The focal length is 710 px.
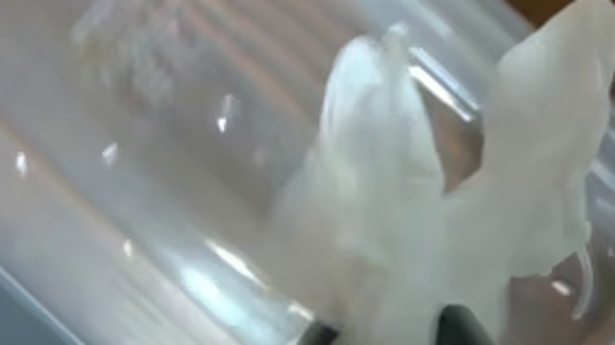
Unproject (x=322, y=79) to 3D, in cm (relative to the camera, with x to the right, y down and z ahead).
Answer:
(0.6, -3.4, 25.1)

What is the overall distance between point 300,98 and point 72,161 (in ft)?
0.27

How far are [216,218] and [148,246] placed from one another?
0.03 m

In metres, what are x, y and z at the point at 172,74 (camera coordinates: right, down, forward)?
(-0.047, -0.035, 0.255)

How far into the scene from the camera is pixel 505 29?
0.25 metres

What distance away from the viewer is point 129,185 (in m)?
0.26

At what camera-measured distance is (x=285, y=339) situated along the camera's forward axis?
0.839ft

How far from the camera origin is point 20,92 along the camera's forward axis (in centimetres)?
26.0

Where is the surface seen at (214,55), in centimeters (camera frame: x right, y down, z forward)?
(-3.2, -4.2, 25.4)

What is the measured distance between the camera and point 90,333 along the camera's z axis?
26.2cm

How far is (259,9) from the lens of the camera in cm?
25.2

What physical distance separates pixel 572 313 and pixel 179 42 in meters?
0.17

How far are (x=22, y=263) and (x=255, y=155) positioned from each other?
8.9cm

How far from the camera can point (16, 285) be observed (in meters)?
0.26

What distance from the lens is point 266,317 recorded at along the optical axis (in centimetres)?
25.6

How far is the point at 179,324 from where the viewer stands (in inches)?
10.20

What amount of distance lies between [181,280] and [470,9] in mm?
140

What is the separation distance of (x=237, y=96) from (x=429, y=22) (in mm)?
73
